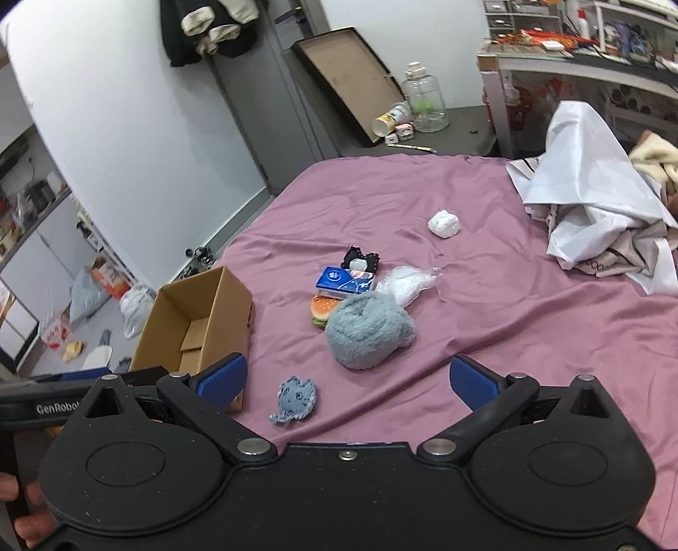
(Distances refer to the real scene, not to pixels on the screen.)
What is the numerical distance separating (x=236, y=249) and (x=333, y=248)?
232 millimetres

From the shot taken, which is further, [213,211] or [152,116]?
[213,211]

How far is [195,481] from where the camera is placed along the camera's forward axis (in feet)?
0.139

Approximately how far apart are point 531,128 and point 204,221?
1.537 metres

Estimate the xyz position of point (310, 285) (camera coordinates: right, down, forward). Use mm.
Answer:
(-58, 8, 499)

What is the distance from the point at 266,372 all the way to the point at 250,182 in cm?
157.3

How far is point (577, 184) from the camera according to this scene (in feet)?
1.103

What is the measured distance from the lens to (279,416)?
350 mm

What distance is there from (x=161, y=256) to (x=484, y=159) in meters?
1.454

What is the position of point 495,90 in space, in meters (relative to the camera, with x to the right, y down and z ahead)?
(0.320, -0.407, 0.539)

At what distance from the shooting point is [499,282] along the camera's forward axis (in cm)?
37.0

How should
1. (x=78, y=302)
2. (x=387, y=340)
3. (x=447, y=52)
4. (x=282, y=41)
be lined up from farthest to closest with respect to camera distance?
(x=78, y=302) → (x=282, y=41) → (x=447, y=52) → (x=387, y=340)

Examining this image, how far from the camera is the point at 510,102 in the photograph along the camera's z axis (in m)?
0.647

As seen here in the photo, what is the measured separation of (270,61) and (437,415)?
1503 mm

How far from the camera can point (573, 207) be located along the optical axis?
370 millimetres

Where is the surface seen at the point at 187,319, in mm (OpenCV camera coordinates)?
(-293, 73, 525)

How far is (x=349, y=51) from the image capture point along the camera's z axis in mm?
902

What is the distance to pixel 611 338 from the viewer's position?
0.883 ft

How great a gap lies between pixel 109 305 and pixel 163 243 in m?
0.757

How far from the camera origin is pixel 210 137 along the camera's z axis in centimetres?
145.3

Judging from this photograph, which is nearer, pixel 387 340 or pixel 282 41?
pixel 387 340

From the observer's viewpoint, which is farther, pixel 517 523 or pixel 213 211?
pixel 213 211

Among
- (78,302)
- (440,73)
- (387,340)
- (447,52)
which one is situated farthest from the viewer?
(78,302)
